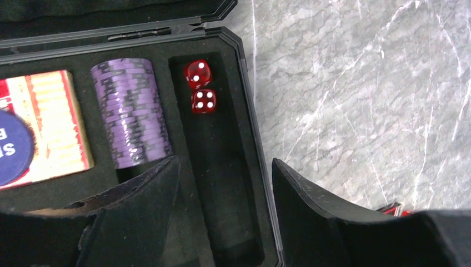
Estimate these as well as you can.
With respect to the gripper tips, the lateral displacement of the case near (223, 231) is 4 mm to the left.
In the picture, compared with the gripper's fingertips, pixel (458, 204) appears lower.
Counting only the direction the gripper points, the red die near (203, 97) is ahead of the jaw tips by 57 mm.
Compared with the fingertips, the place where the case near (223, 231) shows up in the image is lower.
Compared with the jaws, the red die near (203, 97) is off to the left.
